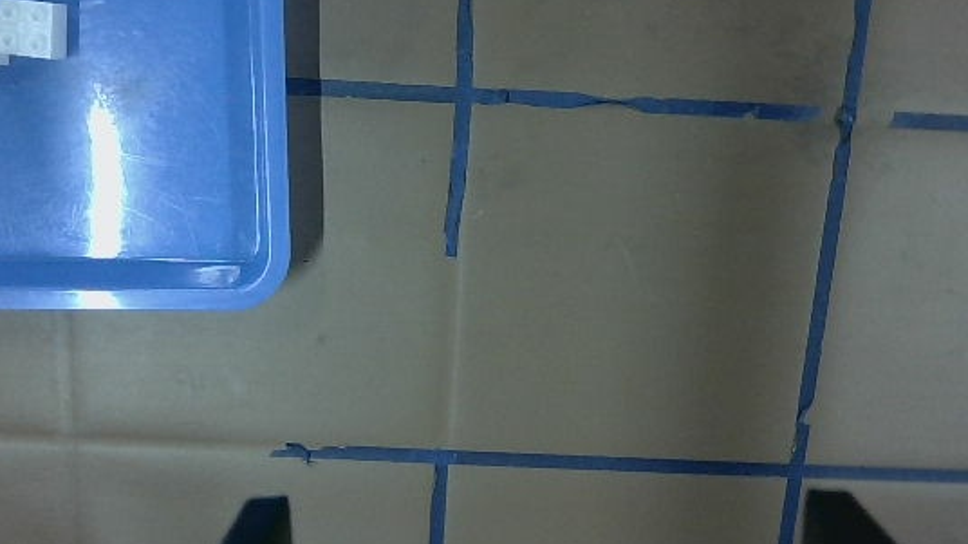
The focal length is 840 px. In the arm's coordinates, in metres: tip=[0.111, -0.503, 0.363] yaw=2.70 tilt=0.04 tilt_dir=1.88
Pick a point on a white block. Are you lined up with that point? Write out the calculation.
White block: pixel (29, 26)
Spot straight below the gripper: (488, 225)
Gap right in the picture ≈ -0.259 m
Gap up in the picture ≈ 0.125 m
Picture right, in the arm's axes = (cos(yaw), sin(yaw)) = (cos(2.70), sin(2.70)) = (-0.904, 0.427)
Picture up, in the arm's axes = (-sin(yaw), cos(yaw)) = (-0.427, -0.904)
Move = gap right × picture right + gap up × picture up = -0.259 × (-0.904, 0.427) + 0.125 × (-0.427, -0.904) = (0.181, -0.224) m
New position = tip + move = (0.111, -0.503) + (0.181, -0.224) = (0.292, -0.727) m
Distance to move = √(0.181² + (-0.224)²) = 0.288 m
Lined up (within 0.02 m)? 0.288 ≥ 0.02, so no
